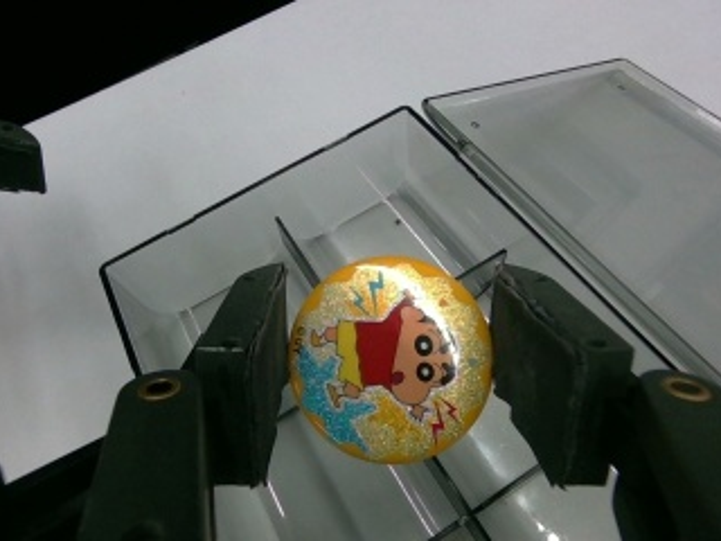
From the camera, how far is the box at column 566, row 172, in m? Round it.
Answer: 0.21
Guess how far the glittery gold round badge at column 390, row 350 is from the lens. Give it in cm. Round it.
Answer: 9
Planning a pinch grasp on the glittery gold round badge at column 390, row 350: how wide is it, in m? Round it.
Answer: 0.04
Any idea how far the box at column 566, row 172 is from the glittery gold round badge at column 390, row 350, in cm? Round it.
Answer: 16
